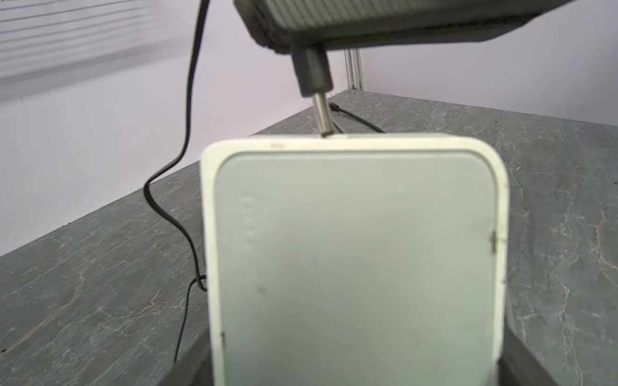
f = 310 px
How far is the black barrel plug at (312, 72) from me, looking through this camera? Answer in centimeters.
7.1

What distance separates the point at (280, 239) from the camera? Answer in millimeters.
76

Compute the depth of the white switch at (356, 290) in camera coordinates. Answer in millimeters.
75

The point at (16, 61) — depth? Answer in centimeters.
44.5

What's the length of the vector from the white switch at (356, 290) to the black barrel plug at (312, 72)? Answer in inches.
1.9

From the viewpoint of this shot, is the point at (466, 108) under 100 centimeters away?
yes

